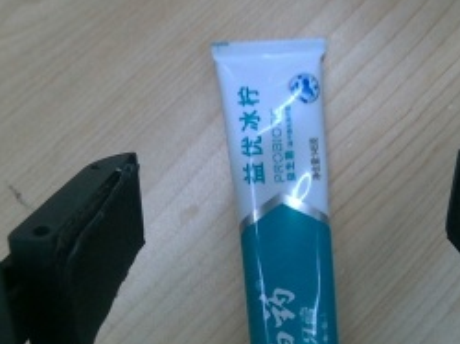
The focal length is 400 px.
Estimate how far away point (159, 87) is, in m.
0.175
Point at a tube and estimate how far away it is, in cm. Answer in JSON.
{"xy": [269, 70], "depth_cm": 15.9}
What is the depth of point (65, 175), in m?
0.176
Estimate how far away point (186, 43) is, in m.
0.175
